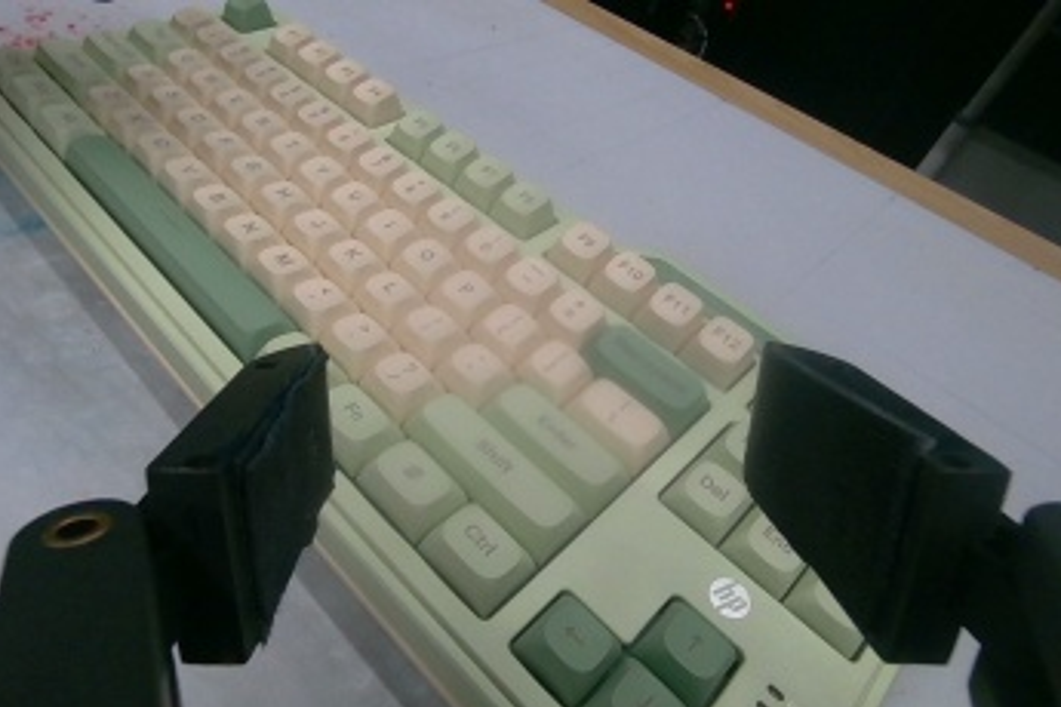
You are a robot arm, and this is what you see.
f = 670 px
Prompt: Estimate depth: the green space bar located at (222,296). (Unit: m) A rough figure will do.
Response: ~0.19 meters

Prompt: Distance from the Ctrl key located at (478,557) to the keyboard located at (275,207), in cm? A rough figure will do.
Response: ~14 centimeters

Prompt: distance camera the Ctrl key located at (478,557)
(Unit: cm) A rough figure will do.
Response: ~15 centimeters

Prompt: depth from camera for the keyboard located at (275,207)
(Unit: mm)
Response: ~221 millimeters

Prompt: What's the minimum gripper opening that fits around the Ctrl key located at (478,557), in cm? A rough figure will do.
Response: ~2 centimeters

